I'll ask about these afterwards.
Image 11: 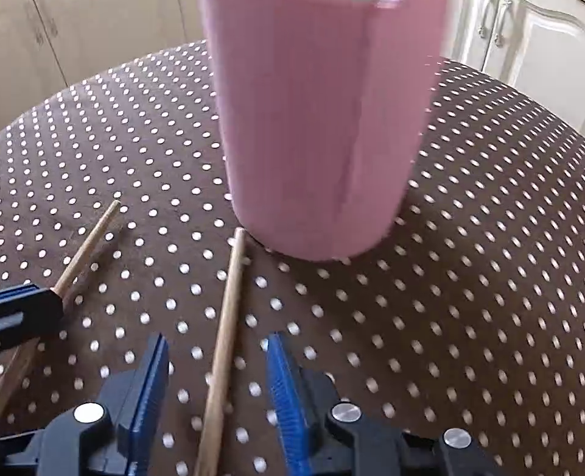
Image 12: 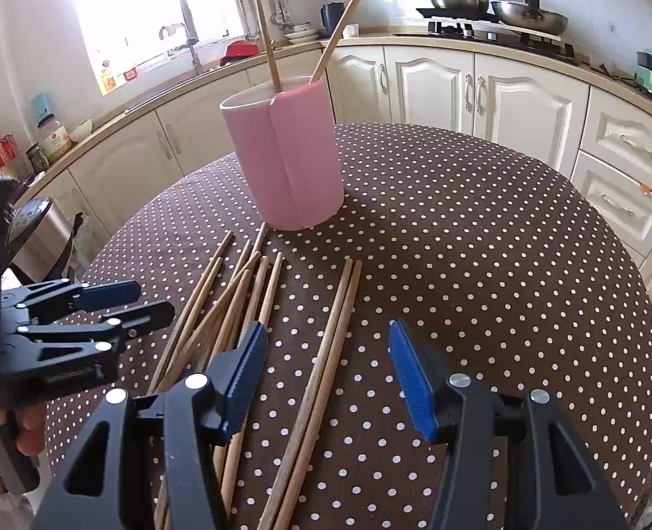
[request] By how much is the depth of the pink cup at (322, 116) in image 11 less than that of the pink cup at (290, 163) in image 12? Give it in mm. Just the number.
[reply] 88
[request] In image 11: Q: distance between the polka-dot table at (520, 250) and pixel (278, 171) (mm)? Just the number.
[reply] 130
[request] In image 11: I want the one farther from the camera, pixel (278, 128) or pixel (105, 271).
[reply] pixel (105, 271)
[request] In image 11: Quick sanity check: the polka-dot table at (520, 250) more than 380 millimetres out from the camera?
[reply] nope
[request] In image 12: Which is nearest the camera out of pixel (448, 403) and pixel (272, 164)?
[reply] pixel (448, 403)
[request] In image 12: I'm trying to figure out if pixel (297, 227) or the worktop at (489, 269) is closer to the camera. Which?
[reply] worktop at (489, 269)
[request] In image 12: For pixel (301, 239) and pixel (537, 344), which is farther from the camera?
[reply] pixel (301, 239)
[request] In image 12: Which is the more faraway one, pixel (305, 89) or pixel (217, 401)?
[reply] pixel (305, 89)
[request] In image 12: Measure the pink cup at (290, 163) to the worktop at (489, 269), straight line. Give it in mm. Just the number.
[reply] 154
